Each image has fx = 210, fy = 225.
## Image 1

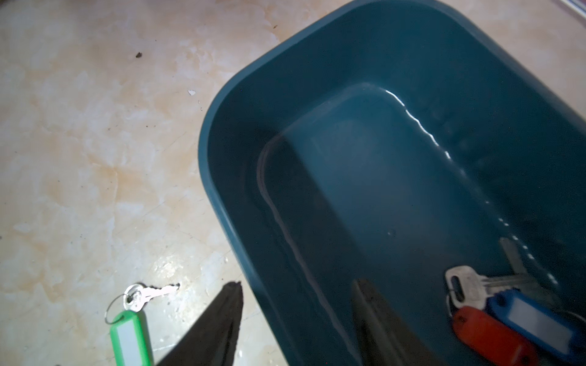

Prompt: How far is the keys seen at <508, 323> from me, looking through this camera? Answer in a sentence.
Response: The keys seen at <508, 323> lie at roughly 13.0 cm from the camera.

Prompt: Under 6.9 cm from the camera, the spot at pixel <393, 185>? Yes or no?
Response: no

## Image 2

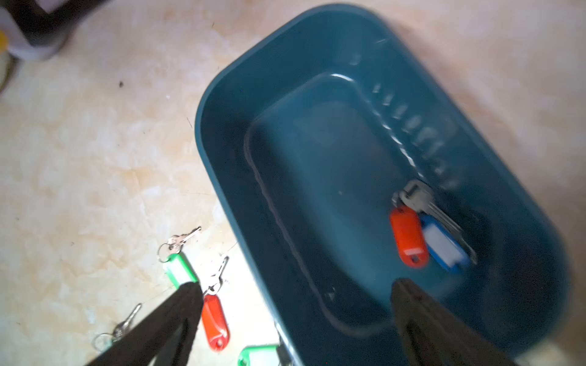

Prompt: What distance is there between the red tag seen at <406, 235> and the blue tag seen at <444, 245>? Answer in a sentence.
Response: The vector from the red tag seen at <406, 235> to the blue tag seen at <444, 245> has a length of 3.2 cm.

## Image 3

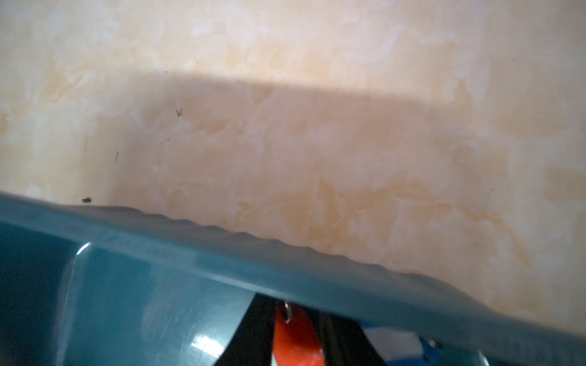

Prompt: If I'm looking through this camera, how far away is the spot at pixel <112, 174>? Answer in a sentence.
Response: In camera coordinates, the spot at pixel <112, 174> has a depth of 12.9 cm.

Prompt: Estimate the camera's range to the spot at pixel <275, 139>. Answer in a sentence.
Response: The depth of the spot at pixel <275, 139> is 11.3 cm.

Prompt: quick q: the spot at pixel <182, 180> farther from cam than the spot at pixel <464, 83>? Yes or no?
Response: yes

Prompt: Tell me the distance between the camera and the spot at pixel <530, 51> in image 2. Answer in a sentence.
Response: From where the picture was taken, the spot at pixel <530, 51> in image 2 is about 18.8 cm away.

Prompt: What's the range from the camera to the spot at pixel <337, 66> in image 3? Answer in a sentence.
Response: Looking through the camera, the spot at pixel <337, 66> in image 3 is about 11.0 cm away.

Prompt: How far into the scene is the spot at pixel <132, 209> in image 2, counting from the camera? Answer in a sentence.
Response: Seen from the camera, the spot at pixel <132, 209> in image 2 lies at a depth of 24.0 cm.

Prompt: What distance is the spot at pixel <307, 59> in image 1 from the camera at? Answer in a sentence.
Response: The picture puts the spot at pixel <307, 59> in image 1 at a depth of 13.7 cm.

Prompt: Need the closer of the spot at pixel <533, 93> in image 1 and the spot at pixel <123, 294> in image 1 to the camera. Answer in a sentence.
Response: Looking at the spot at pixel <533, 93> in image 1 and the spot at pixel <123, 294> in image 1, what sits nearer the lens is the spot at pixel <533, 93> in image 1.

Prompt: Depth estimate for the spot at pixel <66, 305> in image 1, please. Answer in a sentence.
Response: The estimated depth of the spot at pixel <66, 305> in image 1 from the camera is 16.1 cm.

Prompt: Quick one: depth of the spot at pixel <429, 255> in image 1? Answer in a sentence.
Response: From where the picture was taken, the spot at pixel <429, 255> in image 1 is about 14.6 cm away.

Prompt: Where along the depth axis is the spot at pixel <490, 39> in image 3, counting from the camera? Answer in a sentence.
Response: The spot at pixel <490, 39> in image 3 has a depth from the camera of 9.8 cm.

